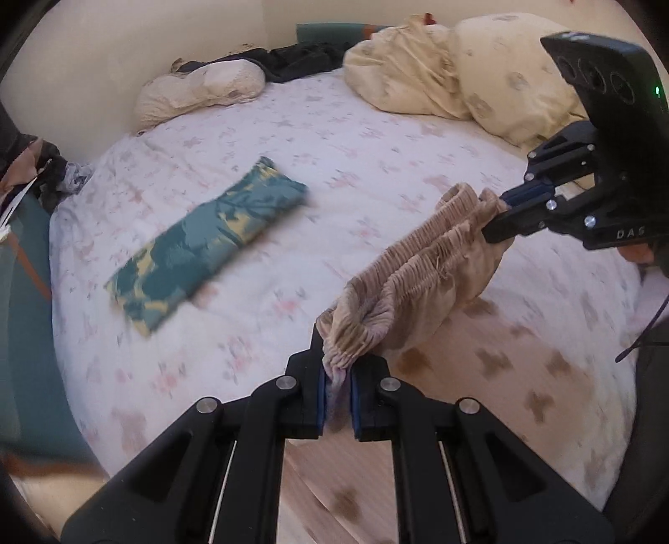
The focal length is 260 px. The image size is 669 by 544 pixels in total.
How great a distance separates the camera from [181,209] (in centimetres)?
41.3

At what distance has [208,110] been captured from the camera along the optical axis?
0.70 meters

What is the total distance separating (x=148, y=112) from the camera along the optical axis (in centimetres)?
66.9

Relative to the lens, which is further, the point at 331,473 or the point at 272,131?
the point at 272,131

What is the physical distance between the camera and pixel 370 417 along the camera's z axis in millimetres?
70

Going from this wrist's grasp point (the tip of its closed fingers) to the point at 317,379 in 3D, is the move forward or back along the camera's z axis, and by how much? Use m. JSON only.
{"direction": "back", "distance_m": 0.047}

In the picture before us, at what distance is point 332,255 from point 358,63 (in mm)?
681

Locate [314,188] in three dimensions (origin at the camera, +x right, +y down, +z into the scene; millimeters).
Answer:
(-35, -131, 409)

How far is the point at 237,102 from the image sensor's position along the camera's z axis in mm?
713

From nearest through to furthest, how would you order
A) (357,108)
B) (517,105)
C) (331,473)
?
1. (331,473)
2. (517,105)
3. (357,108)

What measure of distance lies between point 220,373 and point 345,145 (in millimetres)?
459

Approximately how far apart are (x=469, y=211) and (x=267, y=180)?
32.6cm

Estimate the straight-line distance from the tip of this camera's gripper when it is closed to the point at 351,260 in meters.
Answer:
0.22

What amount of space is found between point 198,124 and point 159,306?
0.66m

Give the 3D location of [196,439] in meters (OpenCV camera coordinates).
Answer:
(-0.038, 0.046, 0.051)

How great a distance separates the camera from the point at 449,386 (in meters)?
0.24

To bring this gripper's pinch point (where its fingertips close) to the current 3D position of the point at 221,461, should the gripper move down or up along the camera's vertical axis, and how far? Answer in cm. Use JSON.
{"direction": "down", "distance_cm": 2.1}

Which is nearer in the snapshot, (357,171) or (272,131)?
(357,171)

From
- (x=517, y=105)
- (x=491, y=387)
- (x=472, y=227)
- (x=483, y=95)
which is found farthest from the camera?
(x=483, y=95)

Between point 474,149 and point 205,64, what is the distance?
1.05m

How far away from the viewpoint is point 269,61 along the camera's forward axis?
80.2cm

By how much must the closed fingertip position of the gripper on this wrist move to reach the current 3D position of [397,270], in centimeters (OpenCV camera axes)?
(3.0, -3.4, -0.6)

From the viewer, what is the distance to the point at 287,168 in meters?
0.44

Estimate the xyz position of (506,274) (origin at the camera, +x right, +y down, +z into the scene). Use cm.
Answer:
(24.9, 0.8, 31.7)

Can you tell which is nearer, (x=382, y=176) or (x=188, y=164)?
(x=382, y=176)

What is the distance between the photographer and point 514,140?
1.644 ft

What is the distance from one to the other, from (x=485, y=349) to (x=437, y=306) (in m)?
0.19
